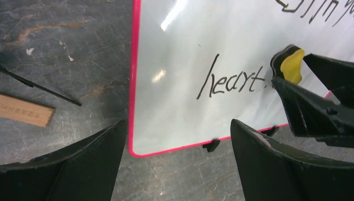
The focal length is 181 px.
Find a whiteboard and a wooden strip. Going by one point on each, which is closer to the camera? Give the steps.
Whiteboard: at (175, 62), depth ≈ 18.8 cm
Wooden strip: at (25, 110), depth ≈ 22.2 cm
Compare the depths: 18.8 < 22.2
Closer: whiteboard
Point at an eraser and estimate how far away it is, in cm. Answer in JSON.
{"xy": [292, 67], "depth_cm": 24.1}
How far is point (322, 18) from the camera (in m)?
0.226
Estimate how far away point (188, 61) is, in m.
0.193
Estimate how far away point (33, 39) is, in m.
0.237
